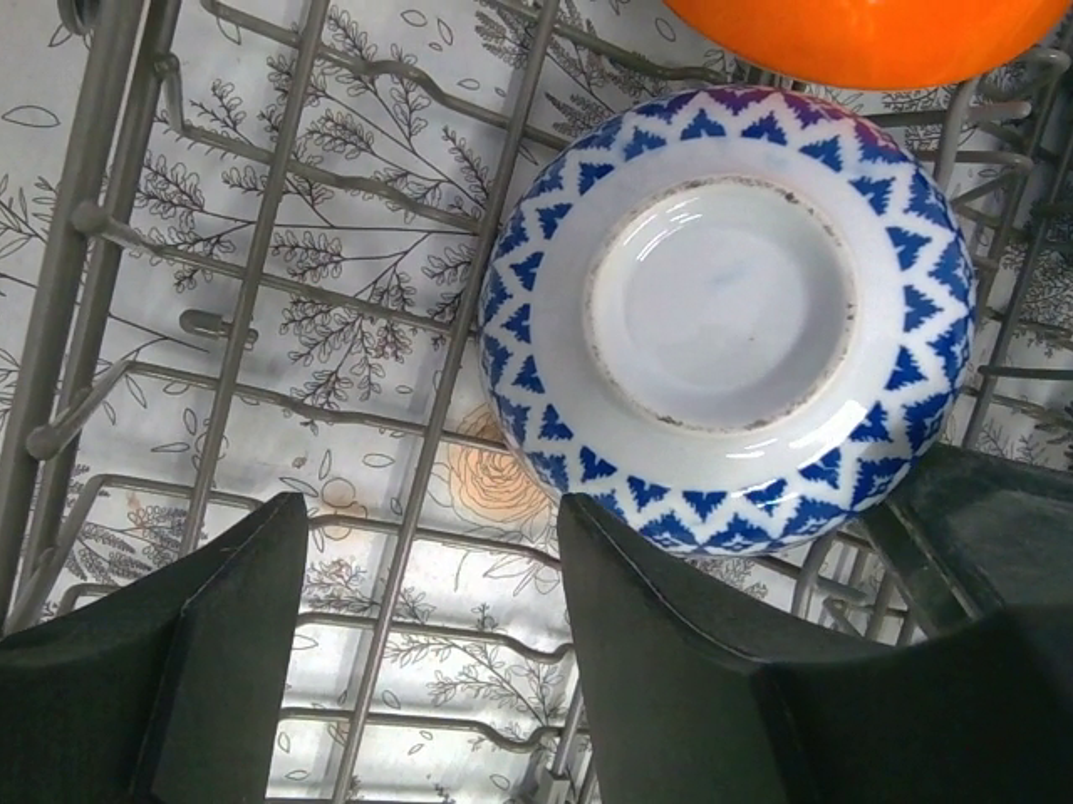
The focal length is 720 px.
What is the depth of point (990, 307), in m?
0.261
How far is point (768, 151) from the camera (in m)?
0.137
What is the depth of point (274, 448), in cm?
19.5
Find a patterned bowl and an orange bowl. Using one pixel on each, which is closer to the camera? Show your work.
Patterned bowl: pixel (726, 305), depth ≈ 13.2 cm
Orange bowl: pixel (844, 42), depth ≈ 15.3 cm
Compare the depths: 13.2 < 15.3
Closer: patterned bowl
